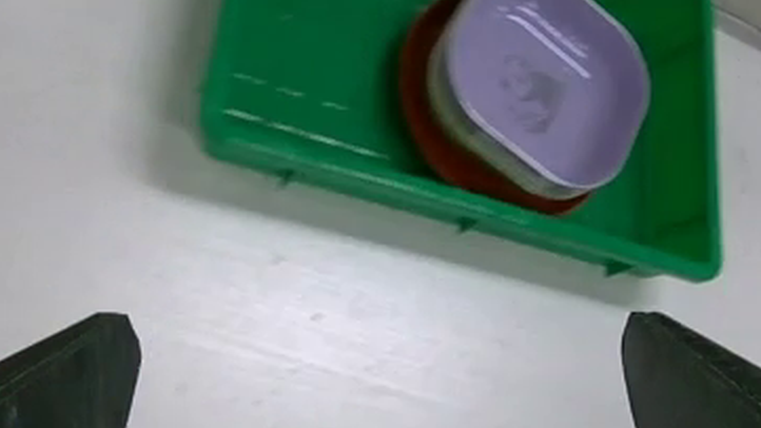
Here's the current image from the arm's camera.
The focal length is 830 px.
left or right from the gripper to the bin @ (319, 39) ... left
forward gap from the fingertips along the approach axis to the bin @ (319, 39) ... 36 centimeters
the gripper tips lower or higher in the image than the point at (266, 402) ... higher
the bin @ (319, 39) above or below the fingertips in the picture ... above
